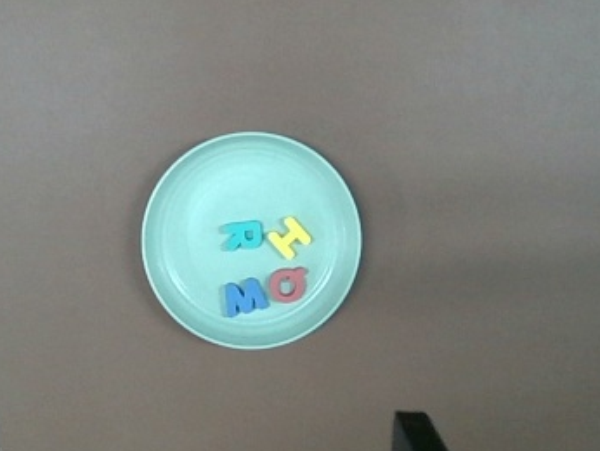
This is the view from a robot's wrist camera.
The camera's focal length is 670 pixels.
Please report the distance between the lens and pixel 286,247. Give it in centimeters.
63
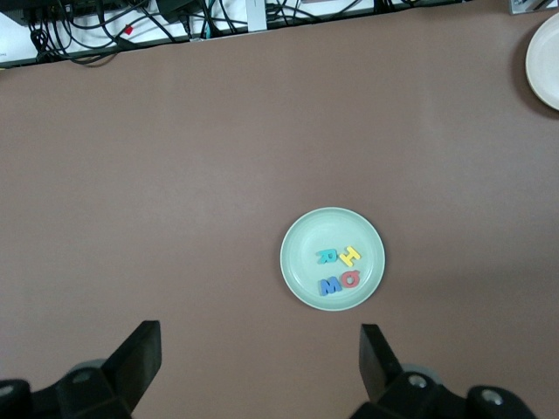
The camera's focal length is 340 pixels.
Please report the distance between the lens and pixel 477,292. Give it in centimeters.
65
